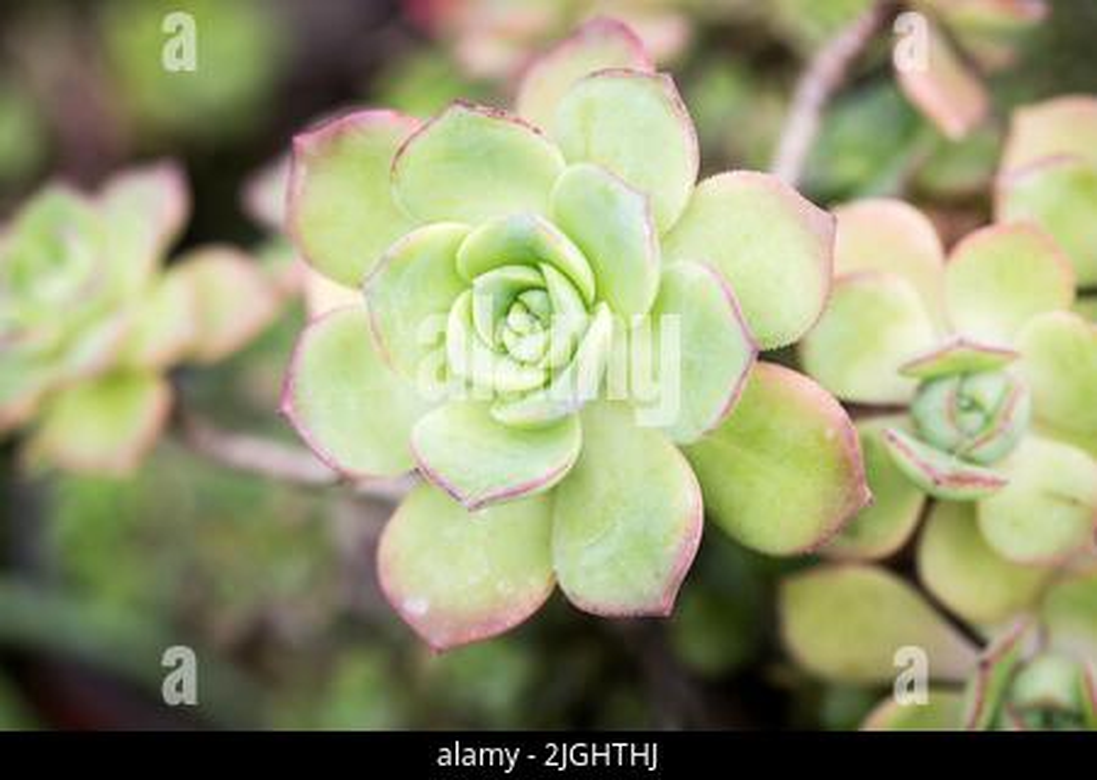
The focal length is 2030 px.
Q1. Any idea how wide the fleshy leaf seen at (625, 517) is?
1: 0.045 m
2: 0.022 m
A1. 2

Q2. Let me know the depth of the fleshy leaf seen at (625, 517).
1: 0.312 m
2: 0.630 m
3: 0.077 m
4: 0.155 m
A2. 1

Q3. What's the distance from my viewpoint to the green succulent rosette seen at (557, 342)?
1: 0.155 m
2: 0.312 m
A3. 2

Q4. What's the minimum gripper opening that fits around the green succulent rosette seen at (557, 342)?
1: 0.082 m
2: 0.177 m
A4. 1

